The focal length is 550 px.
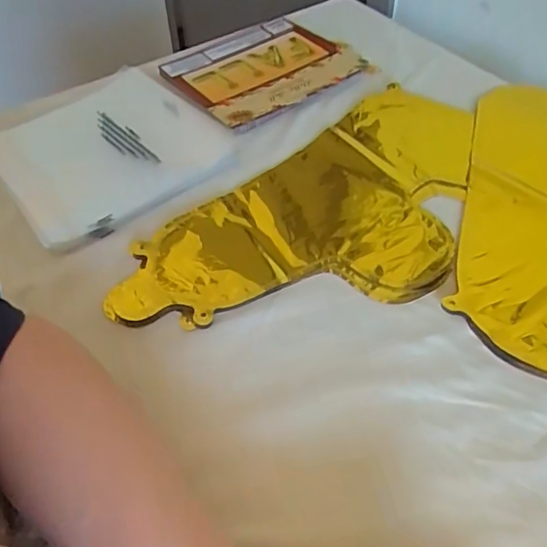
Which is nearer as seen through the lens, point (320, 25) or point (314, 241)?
point (314, 241)

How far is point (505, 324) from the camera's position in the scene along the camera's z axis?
42.3 centimetres

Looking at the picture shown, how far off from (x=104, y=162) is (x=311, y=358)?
0.29m

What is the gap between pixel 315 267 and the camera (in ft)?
1.54

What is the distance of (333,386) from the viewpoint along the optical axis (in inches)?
15.74

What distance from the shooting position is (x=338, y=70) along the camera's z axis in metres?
0.67

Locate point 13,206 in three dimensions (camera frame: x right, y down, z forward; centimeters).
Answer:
(-23.9, -6.2, 50.3)

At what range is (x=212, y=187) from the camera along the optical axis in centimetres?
53.8

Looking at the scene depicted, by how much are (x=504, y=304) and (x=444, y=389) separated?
0.296 feet

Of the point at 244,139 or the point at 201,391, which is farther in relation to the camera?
the point at 244,139

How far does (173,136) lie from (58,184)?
0.14 m

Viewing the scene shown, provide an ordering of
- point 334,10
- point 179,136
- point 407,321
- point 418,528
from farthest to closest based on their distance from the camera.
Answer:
point 334,10
point 179,136
point 407,321
point 418,528

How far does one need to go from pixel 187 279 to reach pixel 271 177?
15.7 cm

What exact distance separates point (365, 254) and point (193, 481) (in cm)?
23.8

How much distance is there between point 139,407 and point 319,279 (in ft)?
0.58

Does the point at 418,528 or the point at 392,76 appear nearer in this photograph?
the point at 418,528

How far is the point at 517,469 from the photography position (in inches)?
14.11

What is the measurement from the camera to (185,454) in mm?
359

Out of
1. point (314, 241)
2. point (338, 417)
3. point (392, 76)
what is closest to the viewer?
point (338, 417)

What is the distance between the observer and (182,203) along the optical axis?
52.6cm

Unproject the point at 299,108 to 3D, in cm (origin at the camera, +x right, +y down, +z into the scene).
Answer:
(3.0, -19.1, 63.1)

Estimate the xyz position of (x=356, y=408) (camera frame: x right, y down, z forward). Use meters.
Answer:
(0.058, 0.094, 0.389)

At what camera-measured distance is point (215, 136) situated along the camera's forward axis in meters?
0.58
